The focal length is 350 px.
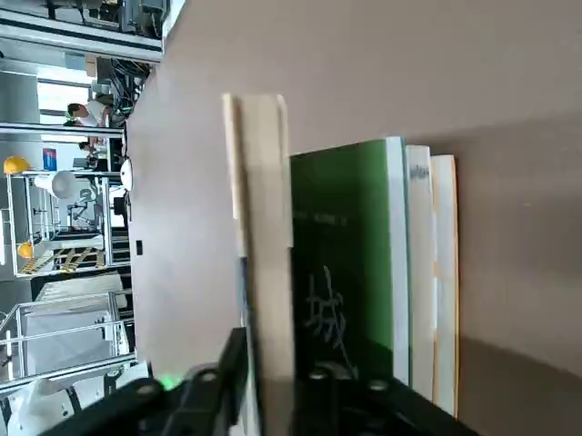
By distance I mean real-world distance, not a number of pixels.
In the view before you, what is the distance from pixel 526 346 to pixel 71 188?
5.141 feet

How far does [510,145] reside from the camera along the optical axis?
13.7 cm

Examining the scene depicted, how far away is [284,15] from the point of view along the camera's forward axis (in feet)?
0.962

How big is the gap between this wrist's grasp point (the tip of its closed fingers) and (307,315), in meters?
0.047

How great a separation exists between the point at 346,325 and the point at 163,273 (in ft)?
2.811

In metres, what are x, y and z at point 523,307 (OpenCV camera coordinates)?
(0.090, 0.034, 0.135)

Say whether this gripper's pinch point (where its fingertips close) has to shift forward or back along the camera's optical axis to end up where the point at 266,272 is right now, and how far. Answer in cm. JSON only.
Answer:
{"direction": "back", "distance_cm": 3.7}

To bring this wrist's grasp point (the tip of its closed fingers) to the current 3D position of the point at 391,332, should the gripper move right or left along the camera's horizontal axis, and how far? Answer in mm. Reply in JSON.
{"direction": "right", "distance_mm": 48}

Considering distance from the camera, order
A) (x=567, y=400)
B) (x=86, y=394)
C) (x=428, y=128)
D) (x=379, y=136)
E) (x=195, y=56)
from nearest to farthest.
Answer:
1. (x=567, y=400)
2. (x=428, y=128)
3. (x=379, y=136)
4. (x=195, y=56)
5. (x=86, y=394)

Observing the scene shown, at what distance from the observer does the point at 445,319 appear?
15.5 cm

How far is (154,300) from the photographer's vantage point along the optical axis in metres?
1.109

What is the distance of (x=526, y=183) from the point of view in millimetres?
133

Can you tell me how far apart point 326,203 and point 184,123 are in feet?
1.745

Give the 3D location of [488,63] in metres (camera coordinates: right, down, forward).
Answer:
(0.081, -0.065, 0.144)

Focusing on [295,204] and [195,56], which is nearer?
[295,204]

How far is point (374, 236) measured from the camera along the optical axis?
14.5 centimetres

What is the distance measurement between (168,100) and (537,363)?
0.781m

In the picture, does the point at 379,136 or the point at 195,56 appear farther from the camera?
the point at 195,56

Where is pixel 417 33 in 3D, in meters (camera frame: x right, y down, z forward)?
(0.063, -0.093, 0.175)

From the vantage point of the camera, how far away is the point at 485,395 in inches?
5.91

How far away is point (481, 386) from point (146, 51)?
32.14 inches

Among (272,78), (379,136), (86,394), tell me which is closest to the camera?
(379,136)

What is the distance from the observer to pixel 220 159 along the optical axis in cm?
45.9

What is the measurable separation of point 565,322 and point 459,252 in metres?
0.046

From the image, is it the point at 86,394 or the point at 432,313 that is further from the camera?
the point at 86,394

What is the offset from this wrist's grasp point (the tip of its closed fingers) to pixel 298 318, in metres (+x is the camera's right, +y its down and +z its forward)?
(0.012, 0.004, 0.053)

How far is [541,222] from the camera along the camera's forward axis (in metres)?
0.129
